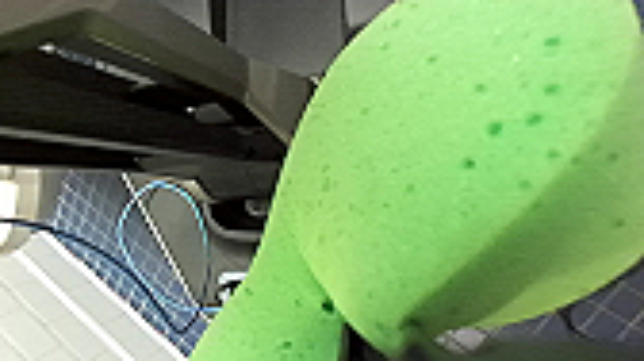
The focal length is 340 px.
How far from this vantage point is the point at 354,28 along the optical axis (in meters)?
0.396

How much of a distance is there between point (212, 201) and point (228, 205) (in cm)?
5.4

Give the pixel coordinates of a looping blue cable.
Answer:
(159, 240)

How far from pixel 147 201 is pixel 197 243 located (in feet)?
0.364

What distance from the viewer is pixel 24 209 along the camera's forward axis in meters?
0.487

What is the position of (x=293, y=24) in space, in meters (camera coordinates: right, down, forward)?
(-0.027, -0.215, 0.454)

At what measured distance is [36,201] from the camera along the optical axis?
1.622ft

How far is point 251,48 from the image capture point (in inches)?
18.79

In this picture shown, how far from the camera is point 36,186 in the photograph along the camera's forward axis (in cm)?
48.7

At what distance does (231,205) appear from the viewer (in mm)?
468

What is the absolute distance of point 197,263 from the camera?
1.574 feet

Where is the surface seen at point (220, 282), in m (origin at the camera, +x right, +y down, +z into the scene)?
(-0.127, 0.136, 0.461)

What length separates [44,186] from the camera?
503mm
